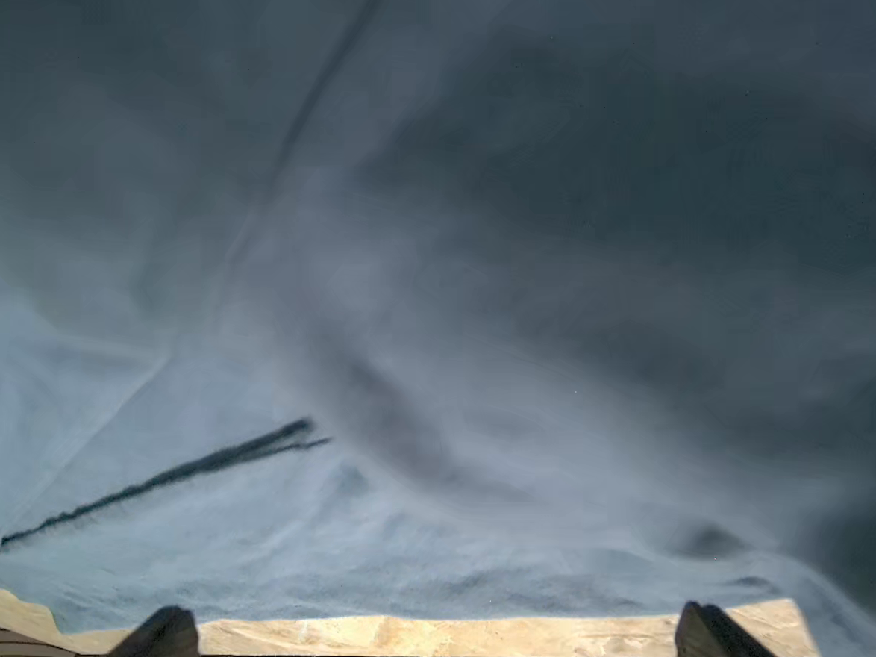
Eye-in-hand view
the whole t-shirt @ (632, 207) side-to-side offset - Right: 3 centimetres.
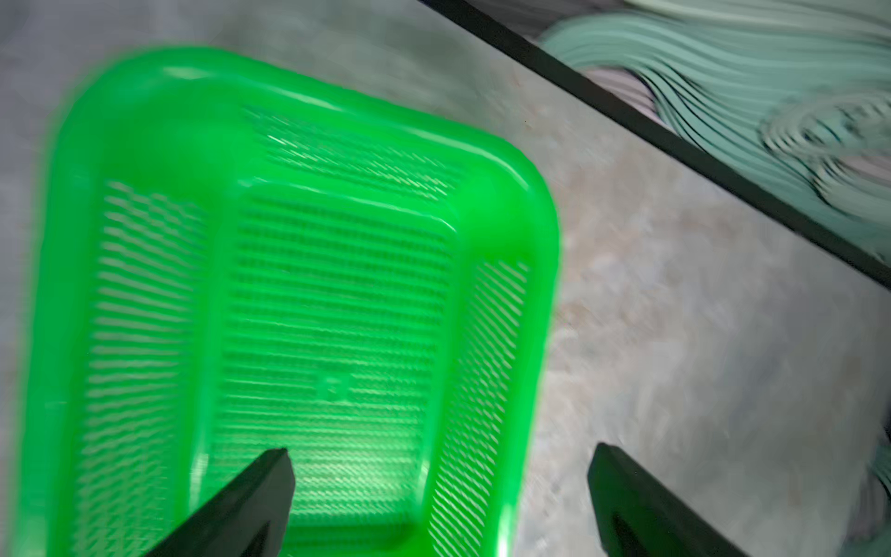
the green perforated basket @ (298, 248) side-to-side offset - Left: 11 centimetres.
